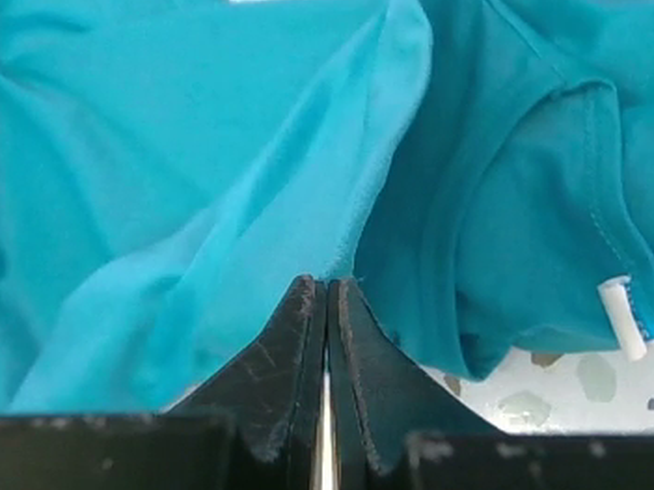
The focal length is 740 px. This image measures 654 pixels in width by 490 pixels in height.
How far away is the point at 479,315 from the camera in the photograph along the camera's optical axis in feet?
0.899

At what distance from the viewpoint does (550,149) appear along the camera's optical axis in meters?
0.254

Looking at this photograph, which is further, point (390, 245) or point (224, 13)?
point (224, 13)

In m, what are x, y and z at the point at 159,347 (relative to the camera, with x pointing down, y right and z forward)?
(0.044, -0.072, 0.319)

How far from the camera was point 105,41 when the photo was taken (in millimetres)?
370

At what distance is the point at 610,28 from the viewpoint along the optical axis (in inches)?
9.92

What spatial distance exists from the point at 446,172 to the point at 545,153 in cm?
3.6

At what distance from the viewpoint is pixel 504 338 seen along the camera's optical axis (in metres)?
0.277

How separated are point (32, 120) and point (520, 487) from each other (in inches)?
16.15

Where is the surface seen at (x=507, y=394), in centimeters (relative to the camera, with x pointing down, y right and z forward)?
(6.0, 7.3, 29.7)

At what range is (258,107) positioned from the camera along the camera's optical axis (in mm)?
335

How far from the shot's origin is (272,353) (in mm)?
102

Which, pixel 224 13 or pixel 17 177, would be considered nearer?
pixel 224 13

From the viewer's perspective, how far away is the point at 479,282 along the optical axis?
268 millimetres

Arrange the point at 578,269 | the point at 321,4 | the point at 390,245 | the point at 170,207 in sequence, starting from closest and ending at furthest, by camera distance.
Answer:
1. the point at 578,269
2. the point at 390,245
3. the point at 321,4
4. the point at 170,207

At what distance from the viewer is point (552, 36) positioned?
10.47 inches

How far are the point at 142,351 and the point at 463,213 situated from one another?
15.5 cm

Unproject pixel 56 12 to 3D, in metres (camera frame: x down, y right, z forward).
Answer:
(-0.129, -0.149, 0.399)

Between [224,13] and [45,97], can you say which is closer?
[224,13]

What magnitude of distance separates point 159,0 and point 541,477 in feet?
1.219

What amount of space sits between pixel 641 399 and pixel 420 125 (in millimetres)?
131

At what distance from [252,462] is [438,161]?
23.6 centimetres

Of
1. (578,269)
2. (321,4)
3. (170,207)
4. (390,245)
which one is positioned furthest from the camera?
(170,207)
